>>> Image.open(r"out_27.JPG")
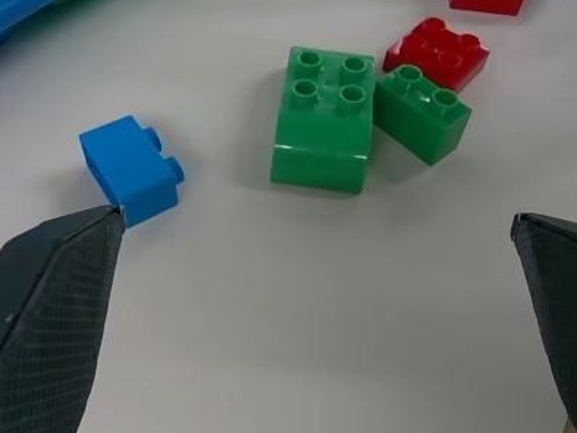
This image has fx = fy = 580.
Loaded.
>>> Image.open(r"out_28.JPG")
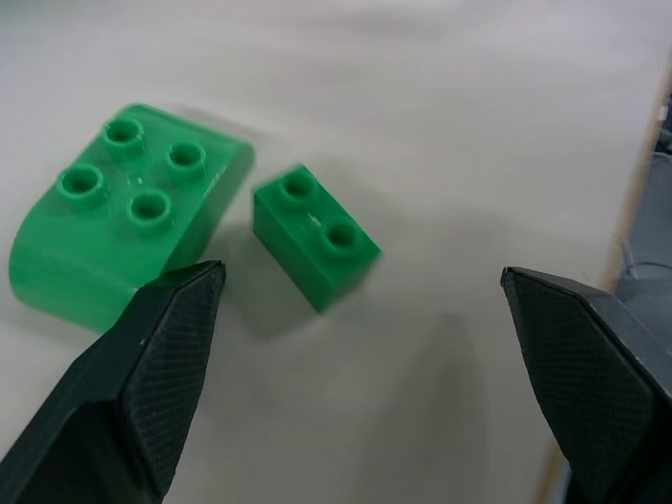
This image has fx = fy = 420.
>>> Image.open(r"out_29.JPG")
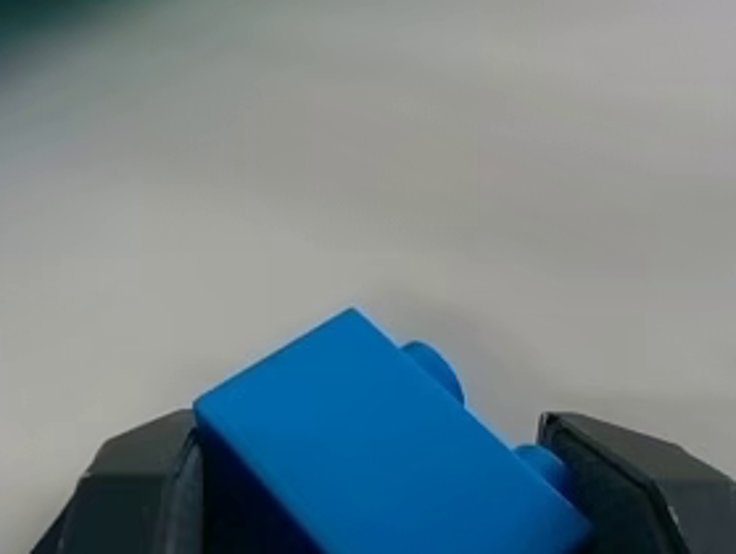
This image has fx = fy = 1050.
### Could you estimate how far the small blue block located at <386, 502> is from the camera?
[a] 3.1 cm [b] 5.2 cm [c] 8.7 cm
[c]

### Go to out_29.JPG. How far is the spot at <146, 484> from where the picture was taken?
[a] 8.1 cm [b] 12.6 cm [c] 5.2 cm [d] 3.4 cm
[a]

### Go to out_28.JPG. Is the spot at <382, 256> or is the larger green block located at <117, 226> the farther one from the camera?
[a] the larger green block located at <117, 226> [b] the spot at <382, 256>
[b]

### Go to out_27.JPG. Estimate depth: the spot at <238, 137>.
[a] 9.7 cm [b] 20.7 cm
[b]

